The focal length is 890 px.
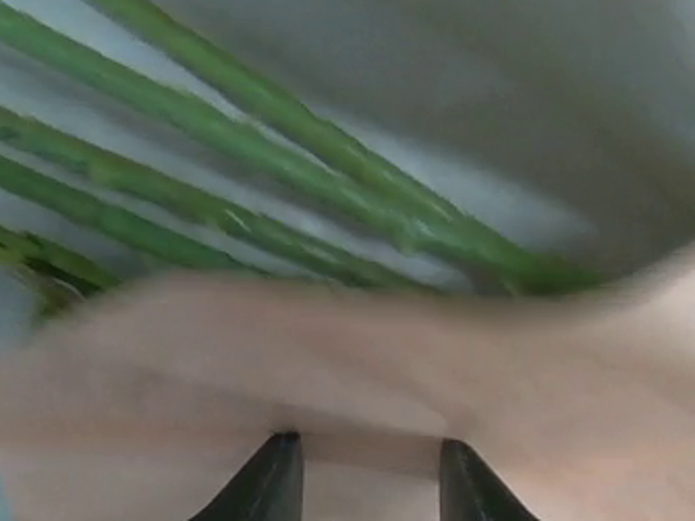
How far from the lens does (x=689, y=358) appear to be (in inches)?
5.35

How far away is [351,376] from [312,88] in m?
0.047

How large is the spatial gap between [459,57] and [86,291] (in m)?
0.072

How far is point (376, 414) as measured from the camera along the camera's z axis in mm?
145

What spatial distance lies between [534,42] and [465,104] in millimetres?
15

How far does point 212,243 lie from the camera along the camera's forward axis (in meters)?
0.149

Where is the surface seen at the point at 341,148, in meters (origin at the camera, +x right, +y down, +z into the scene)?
(-0.001, -0.018, 0.149)

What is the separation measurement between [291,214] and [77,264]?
0.117 ft

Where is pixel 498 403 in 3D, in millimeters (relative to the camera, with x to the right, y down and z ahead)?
(24, 23, 141)

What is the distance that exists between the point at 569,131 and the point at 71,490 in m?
0.104

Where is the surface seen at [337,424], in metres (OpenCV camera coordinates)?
(-0.002, 0.027, 0.147)

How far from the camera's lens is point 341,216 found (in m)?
0.149

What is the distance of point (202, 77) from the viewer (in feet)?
0.484

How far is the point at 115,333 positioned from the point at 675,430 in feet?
0.305

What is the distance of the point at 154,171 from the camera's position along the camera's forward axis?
0.486 feet

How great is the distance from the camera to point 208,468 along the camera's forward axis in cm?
15.1

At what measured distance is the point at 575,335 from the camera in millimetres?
135

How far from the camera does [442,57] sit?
14.9 cm
